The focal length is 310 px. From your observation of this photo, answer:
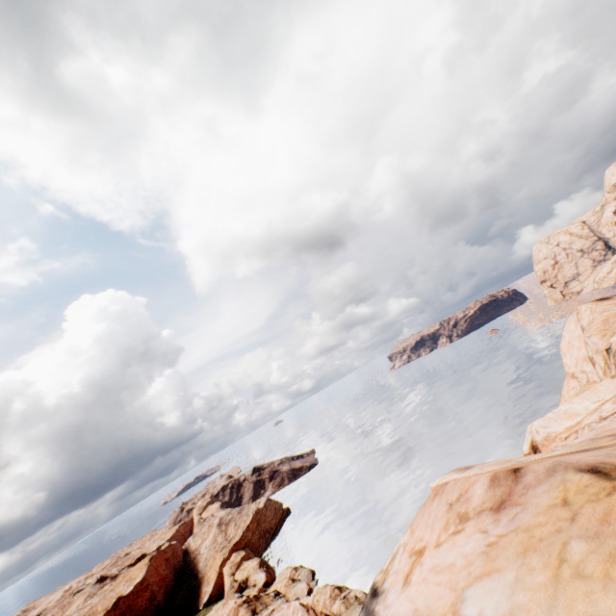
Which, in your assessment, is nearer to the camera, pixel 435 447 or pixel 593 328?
pixel 593 328

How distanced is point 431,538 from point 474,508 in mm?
983

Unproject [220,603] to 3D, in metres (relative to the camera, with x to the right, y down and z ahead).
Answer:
(-10.02, 33.94, 35.44)

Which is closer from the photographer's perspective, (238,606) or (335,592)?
(238,606)

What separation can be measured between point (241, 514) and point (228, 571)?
1924 cm

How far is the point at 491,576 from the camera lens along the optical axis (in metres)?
3.12

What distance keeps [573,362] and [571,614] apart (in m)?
36.1

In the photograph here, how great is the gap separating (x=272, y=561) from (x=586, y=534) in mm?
73624

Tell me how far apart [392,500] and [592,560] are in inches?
2538

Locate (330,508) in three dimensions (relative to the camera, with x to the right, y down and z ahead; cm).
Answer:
(490, 4345, 6669)

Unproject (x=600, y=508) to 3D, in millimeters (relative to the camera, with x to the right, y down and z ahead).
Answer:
(2551, 1752, 2689)

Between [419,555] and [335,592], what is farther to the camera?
[335,592]

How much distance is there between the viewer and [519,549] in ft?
10.2

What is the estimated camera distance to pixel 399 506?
2072 inches

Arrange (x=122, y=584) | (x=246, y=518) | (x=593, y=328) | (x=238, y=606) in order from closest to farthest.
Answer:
(x=593, y=328) → (x=238, y=606) → (x=122, y=584) → (x=246, y=518)

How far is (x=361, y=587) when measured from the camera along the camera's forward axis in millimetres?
39812

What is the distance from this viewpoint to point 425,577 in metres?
4.18

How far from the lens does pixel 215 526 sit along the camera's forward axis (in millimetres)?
75250

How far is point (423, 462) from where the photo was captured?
2491 inches

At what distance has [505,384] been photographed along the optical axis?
3100 inches

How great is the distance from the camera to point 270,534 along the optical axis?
67.5 m

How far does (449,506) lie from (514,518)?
187cm

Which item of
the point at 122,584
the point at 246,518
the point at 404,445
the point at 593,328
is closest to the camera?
the point at 593,328
